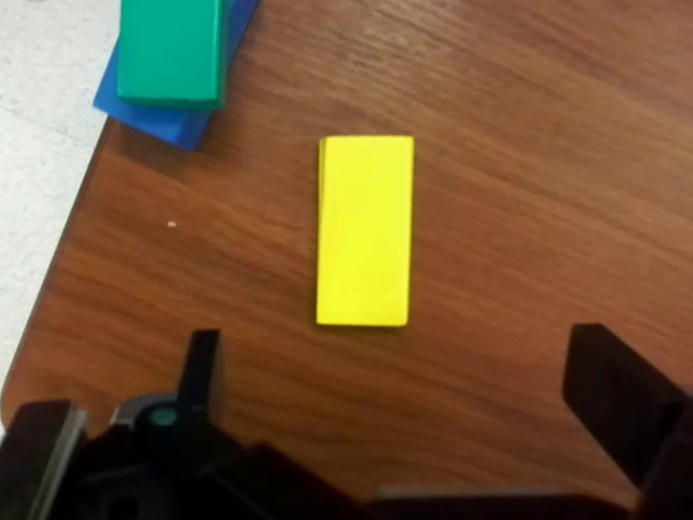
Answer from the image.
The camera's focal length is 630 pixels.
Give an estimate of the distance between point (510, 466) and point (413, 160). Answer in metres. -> About 0.116 m apart.
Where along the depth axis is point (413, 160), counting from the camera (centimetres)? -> The camera is 22.5 cm from point (413, 160).
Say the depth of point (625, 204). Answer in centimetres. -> Roughly 22.7 cm.
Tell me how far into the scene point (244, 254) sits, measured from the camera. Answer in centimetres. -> It's about 22.6 cm away.
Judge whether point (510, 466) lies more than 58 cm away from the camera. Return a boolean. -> false
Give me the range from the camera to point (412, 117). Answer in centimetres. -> 22.4 cm.
